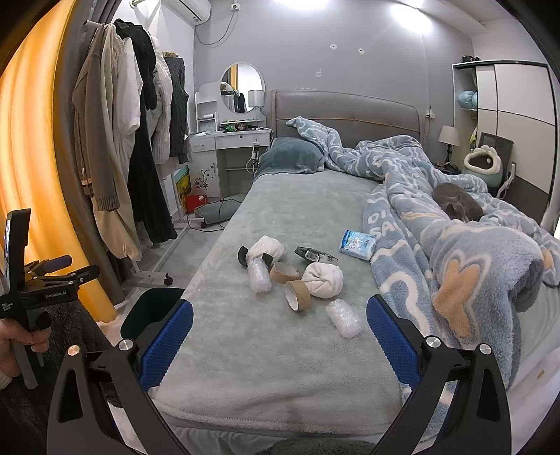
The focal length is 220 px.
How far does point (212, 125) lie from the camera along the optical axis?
1.812 meters

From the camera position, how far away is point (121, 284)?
3.180 ft

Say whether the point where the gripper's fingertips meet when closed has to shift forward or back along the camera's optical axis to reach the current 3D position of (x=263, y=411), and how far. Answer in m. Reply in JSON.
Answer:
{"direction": "forward", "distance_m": 0.047}

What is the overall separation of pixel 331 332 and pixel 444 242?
212 mm

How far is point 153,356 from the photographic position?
2.47 inches

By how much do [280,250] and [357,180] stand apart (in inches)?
30.76

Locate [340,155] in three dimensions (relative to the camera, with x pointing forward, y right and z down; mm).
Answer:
(1183, 358, -474)

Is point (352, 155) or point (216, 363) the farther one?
point (352, 155)

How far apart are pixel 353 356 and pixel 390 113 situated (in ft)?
7.025

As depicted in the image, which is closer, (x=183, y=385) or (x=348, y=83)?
(x=183, y=385)

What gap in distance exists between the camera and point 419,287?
0.912 feet

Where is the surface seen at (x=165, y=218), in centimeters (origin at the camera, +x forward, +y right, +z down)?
(80.6, -47.9, -7.0)

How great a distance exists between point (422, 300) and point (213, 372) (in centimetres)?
30.5

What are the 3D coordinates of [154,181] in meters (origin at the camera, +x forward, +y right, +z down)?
(0.733, -0.499, -0.217)

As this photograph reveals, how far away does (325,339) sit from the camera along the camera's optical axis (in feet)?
0.865

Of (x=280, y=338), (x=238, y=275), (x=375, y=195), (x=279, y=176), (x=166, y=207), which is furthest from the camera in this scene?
(x=279, y=176)

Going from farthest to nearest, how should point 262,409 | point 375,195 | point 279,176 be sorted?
point 279,176 → point 375,195 → point 262,409

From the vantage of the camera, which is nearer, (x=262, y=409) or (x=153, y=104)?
(x=262, y=409)

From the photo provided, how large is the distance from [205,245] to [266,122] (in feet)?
4.029

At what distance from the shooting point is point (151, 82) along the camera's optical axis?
1.972 ft

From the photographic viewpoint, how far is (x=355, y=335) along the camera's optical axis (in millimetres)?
261

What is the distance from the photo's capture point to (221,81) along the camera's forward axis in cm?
163.5

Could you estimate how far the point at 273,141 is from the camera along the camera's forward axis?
1608 mm

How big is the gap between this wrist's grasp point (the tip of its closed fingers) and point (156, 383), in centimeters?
8.8

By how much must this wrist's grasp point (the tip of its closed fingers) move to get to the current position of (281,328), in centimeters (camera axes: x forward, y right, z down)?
(15.5, 0.2, 9.5)

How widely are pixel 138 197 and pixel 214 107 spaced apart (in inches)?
57.82

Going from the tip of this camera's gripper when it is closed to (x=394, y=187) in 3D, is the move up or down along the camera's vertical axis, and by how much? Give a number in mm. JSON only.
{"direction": "up", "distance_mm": 194}
